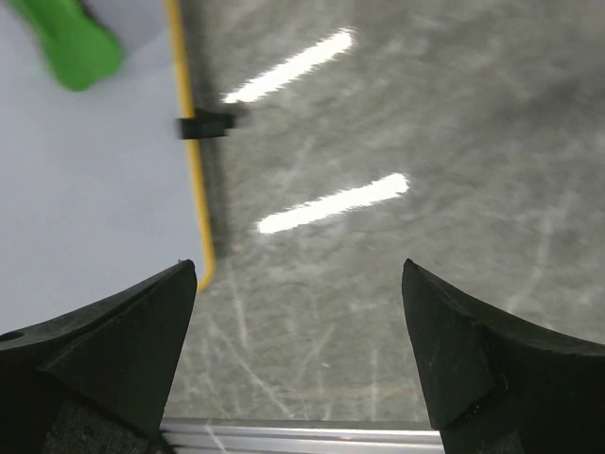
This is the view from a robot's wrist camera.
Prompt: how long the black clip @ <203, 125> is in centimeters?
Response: around 3.9 cm

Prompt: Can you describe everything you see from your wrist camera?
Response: I see a grey, marble-patterned surface with two bright white streaks of reflected light on it. At the upper left is a flat, pale panel with a yellow-orange edge, a small black piece on that edge and a bright green object on top. Two dark gripper fingers reach in from the bottom corners, and a metallic strip runs along the bottom.

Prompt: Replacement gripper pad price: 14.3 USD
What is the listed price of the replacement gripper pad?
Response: The replacement gripper pad is listed at 14.3 USD.

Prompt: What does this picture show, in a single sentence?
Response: It shows a gripper's two dark fingers over a grey marbled surface, with a pale, yellow-edged panel and a green object at the upper left.

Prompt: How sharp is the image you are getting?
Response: Somewhat blurry, especially at the upper left.

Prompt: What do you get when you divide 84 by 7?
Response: Dividing 84 by 7 gives 12.

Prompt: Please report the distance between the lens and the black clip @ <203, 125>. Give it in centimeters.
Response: around 23.6 cm

